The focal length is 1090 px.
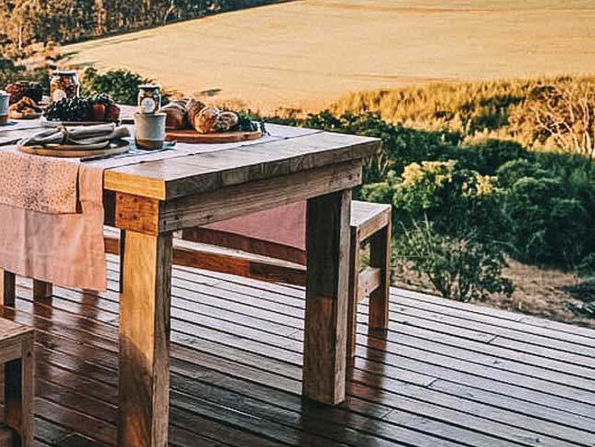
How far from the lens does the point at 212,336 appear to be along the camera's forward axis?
390 centimetres

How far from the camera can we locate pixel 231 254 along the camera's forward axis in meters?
3.62

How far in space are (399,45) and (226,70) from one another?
114 cm

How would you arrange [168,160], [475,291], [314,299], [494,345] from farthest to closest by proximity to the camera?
[475,291], [494,345], [314,299], [168,160]

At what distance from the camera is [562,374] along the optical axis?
3747 mm

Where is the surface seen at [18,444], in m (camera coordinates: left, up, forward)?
(0.63, -0.50, 2.44)

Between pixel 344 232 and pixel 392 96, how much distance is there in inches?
122

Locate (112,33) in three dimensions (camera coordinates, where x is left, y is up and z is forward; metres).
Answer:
(1.26, 1.29, 7.33)

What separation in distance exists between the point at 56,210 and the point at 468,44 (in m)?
3.89

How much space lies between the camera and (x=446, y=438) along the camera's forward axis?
10.2ft

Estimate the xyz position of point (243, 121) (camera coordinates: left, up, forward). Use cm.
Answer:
(16, 30, 319)

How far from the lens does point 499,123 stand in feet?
19.0

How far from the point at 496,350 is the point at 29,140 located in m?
1.96

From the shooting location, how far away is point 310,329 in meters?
3.27

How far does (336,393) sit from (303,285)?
34 centimetres

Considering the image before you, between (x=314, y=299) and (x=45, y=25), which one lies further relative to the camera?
(x=45, y=25)

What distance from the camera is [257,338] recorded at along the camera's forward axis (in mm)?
3922

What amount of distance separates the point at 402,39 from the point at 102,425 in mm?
3832

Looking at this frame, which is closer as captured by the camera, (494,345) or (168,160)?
(168,160)

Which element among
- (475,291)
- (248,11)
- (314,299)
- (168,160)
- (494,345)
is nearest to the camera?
(168,160)

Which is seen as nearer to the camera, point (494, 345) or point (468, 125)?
point (494, 345)

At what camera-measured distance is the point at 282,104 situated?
6531 mm

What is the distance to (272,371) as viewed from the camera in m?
3.57
